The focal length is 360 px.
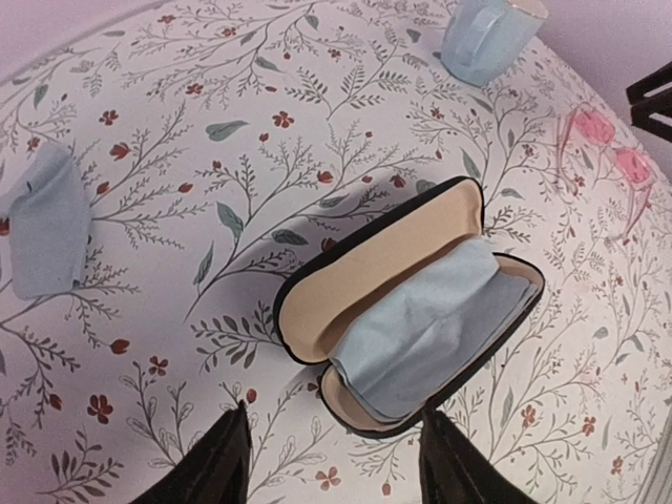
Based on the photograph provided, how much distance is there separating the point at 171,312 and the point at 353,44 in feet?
0.98

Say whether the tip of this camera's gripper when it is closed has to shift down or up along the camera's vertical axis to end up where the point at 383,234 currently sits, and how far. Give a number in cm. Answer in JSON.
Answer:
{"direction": "up", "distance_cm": 5.8}

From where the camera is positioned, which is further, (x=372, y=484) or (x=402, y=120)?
(x=402, y=120)

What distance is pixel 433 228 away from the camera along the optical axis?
0.21 metres

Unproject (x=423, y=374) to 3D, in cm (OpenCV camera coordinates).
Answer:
(4.7, 6.6, 17.5)

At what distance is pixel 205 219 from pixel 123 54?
20.5 cm

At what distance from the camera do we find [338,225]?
23.7cm

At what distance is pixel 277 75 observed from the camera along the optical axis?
283mm

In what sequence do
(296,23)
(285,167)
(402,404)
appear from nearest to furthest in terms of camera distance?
1. (402,404)
2. (285,167)
3. (296,23)

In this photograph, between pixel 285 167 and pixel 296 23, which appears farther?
pixel 296 23

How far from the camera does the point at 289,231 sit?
0.23 metres

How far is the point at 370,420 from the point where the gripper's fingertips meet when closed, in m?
0.08

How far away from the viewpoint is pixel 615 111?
43.6cm

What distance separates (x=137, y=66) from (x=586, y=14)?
642 millimetres

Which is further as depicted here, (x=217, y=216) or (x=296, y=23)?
(x=296, y=23)

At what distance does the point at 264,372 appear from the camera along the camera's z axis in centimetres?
19.1

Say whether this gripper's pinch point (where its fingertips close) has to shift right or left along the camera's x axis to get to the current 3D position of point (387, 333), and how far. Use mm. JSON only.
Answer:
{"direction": "right", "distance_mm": 31}

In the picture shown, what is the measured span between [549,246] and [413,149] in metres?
0.15

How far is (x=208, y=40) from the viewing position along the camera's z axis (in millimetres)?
288

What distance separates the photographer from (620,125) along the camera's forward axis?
0.42 metres

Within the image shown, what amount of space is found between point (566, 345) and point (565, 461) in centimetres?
9.3

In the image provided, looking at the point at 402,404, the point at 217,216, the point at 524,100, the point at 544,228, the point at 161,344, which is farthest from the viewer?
the point at 524,100

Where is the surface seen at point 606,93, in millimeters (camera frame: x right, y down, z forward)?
(456, -256, 440)

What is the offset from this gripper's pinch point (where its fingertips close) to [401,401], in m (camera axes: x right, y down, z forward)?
(0.034, 0.025, 0.071)

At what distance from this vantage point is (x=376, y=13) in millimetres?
362

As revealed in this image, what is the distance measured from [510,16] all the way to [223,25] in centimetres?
27.2

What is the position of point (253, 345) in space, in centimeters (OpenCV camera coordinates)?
(-4.5, 5.6, 19.5)
